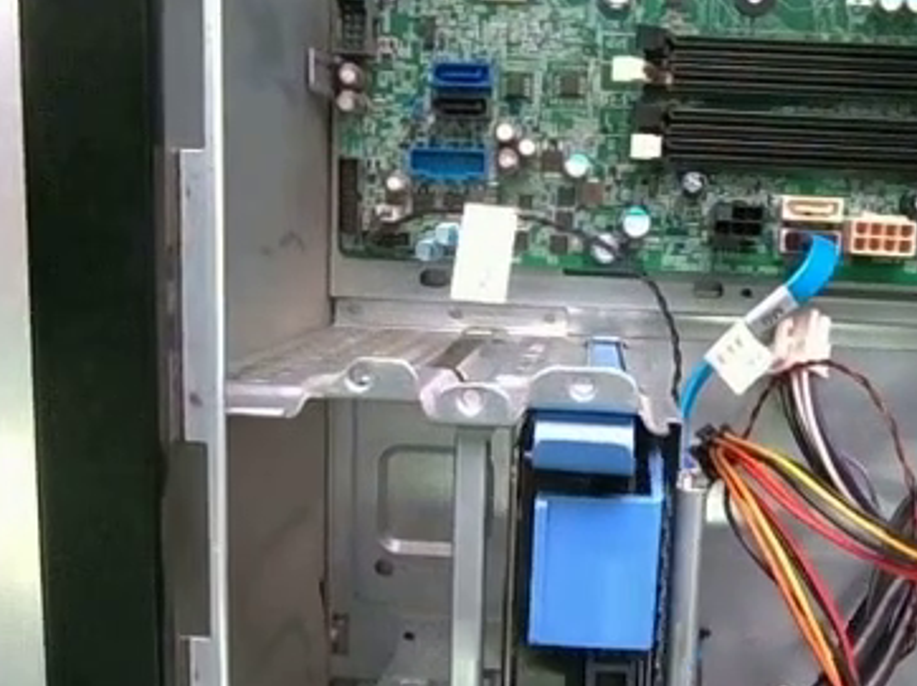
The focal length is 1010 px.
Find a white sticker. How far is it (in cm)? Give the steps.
Pixel: (482, 264)
Edges: (478, 300), (489, 207)
Apparent span = sqrt((489 - 478)**2 + (300 - 207)**2) = 94 px
Real span ~ 2.3 cm
Distance = focal length * real span / apparent span = 1010 * 2.3 / 94 = 24.7 cm
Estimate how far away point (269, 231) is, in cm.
25.3
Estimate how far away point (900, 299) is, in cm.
30.5
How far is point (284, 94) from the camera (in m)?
0.26
